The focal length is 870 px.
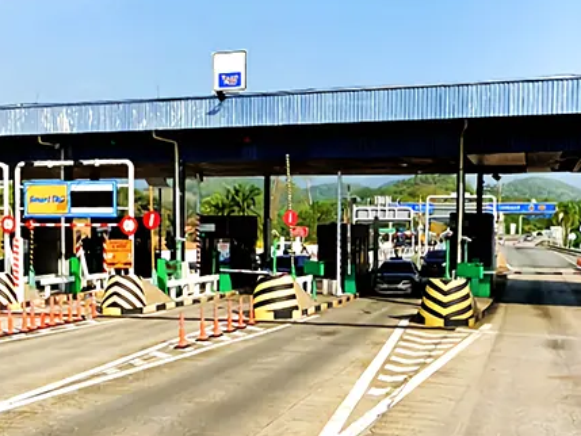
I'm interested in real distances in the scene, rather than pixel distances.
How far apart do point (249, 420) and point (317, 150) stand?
26.7 meters

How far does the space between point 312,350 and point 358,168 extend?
26.5 m

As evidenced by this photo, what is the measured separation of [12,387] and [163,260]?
71.2 feet

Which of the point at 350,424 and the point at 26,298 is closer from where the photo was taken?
the point at 350,424

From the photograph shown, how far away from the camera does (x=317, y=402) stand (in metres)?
12.0

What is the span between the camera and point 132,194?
30.4m

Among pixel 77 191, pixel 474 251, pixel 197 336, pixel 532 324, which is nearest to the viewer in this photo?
pixel 197 336

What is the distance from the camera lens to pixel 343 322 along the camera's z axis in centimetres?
2512

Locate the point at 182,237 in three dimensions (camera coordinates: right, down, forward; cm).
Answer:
(-465, 88, 3697)

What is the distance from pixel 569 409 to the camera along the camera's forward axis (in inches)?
468

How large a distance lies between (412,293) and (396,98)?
9602mm

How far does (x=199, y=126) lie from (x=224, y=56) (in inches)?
114

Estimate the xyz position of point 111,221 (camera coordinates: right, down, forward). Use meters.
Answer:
(-7.14, 0.17, 34.47)

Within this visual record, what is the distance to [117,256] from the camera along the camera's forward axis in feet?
111

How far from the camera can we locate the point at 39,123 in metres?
36.5

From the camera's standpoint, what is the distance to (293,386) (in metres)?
13.4

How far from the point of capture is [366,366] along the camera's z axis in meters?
15.9

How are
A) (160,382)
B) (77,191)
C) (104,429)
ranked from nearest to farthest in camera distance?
(104,429), (160,382), (77,191)

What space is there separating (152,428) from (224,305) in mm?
21288

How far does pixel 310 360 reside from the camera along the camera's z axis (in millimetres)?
16573

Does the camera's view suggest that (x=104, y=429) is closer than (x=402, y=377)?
Yes

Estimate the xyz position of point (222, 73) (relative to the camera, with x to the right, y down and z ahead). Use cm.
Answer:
(-258, -539, 3327)

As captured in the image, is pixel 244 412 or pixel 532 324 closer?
pixel 244 412
